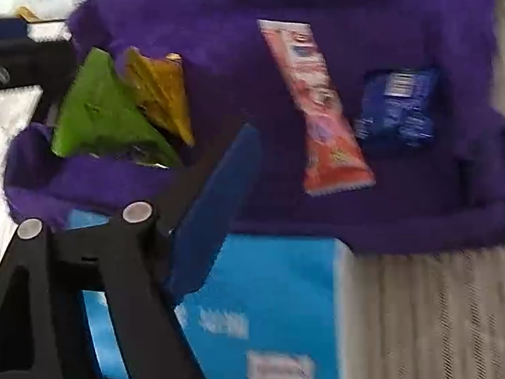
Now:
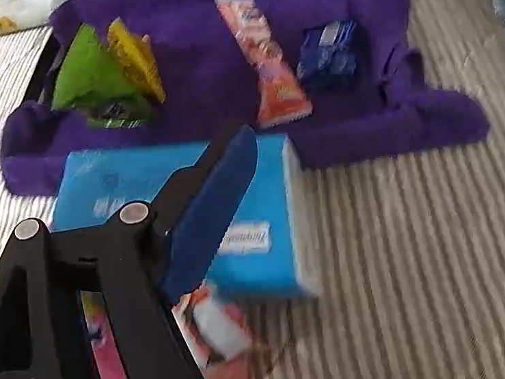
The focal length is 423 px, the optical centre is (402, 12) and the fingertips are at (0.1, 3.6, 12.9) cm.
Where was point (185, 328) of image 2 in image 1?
out of view
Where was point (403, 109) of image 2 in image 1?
[483, 191]
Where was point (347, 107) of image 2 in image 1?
[417, 181]
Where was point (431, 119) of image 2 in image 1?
out of view
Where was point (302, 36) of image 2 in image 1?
[365, 82]
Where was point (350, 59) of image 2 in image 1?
[426, 124]
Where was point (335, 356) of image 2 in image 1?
out of view
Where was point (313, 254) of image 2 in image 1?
[361, 367]
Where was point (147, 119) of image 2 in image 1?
[169, 164]
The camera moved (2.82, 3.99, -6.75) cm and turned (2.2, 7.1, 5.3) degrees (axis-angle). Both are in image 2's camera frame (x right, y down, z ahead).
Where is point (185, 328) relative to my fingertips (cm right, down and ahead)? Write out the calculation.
Match in image 1: out of view, so can't triangulate
Depth ≈ 12.5 cm
Right of the camera ≈ -9.3 cm
Down from the camera ≈ 13.5 cm
From the fingertips = (right, down, depth) - fingertips = (-9.3, 13.5, 12.5) - (0.1, 3.6, 12.9) = (-9.4, 9.9, -0.4) cm
Between the fingers? no
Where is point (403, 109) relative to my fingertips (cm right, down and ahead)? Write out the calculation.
Match in image 1: (483, 191)
Lens distortion: too large to triangulate
Depth ≈ 25.6 cm
Right of the camera = (x - centre x) × depth / focal length = (403 - 402) × 25.6 / 423 = 0.1 cm
Down from the camera = (y - centre y) × depth / focal length = (109 - 12) × 25.6 / 423 = 5.9 cm
From the fingertips = (right, down, depth) - fingertips = (0.1, 5.9, 25.6) - (0.1, 3.6, 12.9) = (0.0, 2.3, 12.7) cm
Between the fingers? no
